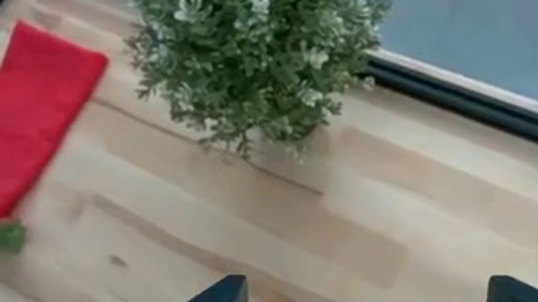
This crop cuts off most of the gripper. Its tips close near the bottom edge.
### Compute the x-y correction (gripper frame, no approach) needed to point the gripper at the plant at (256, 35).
left by 6.2 cm, up by 4.4 cm

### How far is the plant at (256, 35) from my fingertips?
about 28.4 cm

